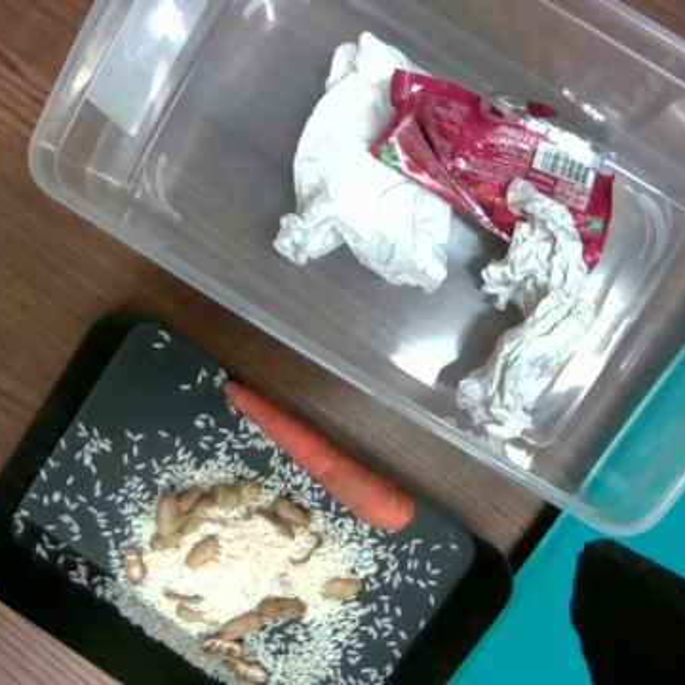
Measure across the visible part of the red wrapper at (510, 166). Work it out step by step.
Actual span ~ 12.3 cm
Edges: (387, 126), (611, 200)
Span in the image = sqrt((611 - 387)**2 + (200 - 126)**2) = 236 px
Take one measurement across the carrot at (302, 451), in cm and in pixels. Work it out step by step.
Actual span ~ 11.5 cm
Edges: (238, 408), (409, 523)
Span in the image = sqrt((409 - 238)**2 + (523 - 408)**2) = 206 px
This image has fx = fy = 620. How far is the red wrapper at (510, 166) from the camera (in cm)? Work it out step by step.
Distance from the camera = focal length * actual span / span in the image = 620 * 12.3 / 236 = 32.3 cm
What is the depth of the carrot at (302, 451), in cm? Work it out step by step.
Distance from the camera = focal length * actual span / span in the image = 620 * 11.5 / 206 = 34.6 cm
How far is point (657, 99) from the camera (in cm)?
28.6
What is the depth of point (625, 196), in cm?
34.6
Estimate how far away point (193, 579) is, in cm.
37.7
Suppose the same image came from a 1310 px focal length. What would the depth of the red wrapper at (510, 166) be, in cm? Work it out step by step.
Distance from the camera = focal length * actual span / span in the image = 1310 * 12.3 / 236 = 68.3 cm
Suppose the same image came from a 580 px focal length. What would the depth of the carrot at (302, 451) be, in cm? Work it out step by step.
Distance from the camera = focal length * actual span / span in the image = 580 * 11.5 / 206 = 32.4 cm
